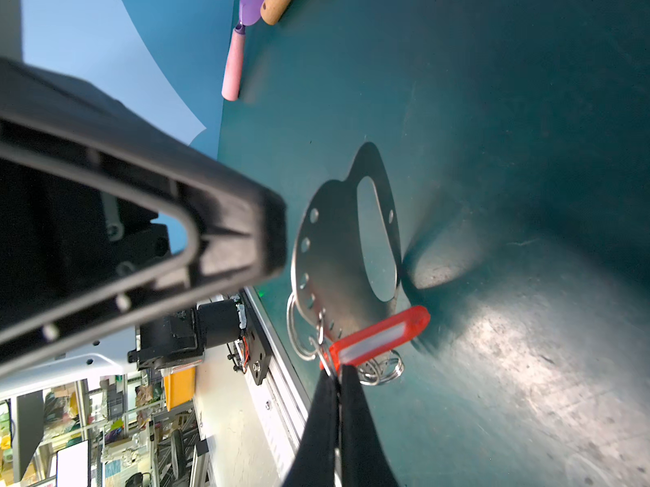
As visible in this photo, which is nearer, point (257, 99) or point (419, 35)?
point (419, 35)

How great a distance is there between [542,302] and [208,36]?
0.61 m

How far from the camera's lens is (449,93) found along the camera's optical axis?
159mm

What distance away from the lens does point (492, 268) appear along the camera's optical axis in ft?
0.48

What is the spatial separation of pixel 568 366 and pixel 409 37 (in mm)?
201

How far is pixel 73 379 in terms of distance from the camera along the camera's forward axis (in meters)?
0.31

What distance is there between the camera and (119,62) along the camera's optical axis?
1.511 feet

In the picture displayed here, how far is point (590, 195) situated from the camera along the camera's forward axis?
11.2cm

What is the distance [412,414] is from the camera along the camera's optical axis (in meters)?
0.20

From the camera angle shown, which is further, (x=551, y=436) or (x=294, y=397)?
(x=294, y=397)

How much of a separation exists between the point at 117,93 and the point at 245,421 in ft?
1.91

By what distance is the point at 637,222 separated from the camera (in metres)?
0.10

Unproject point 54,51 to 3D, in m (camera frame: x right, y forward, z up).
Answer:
(-0.424, 0.422, 0.281)

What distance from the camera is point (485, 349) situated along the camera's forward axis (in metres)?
0.15

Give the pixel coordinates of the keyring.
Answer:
(335, 253)

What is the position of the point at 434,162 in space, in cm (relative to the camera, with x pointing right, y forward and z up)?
(7.1, 17.0, 4.9)

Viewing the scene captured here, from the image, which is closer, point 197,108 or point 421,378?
point 421,378

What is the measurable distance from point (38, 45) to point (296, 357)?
57.8cm
